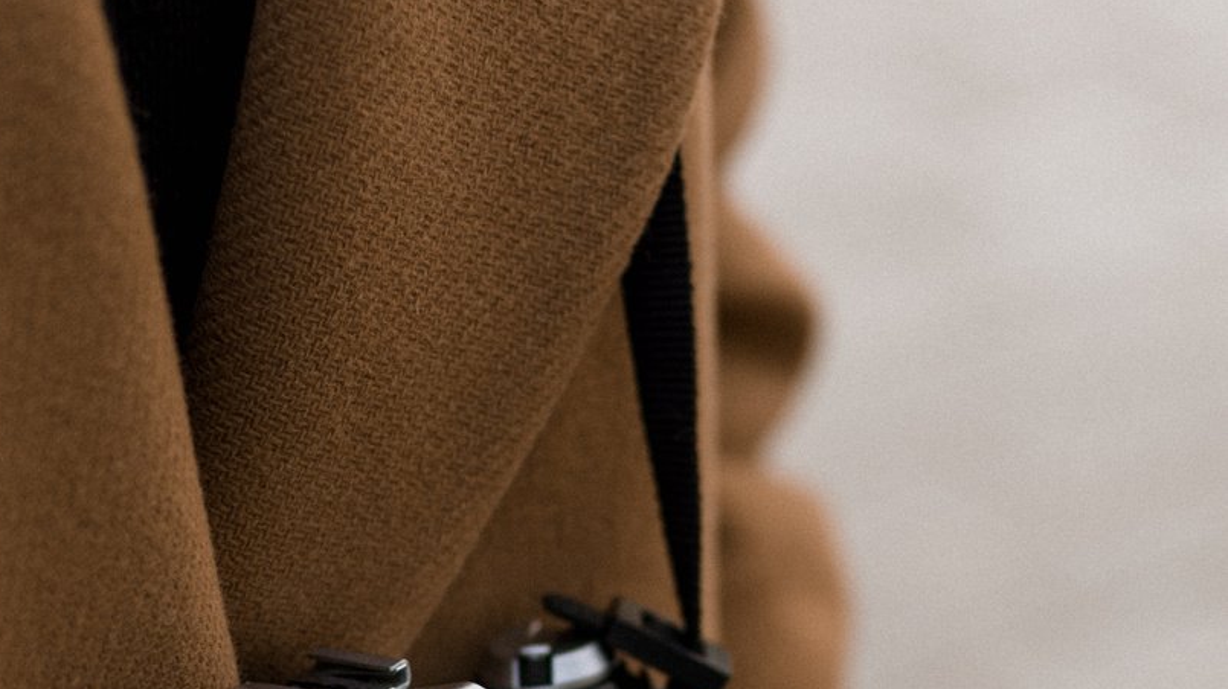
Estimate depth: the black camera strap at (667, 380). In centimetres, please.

62.5

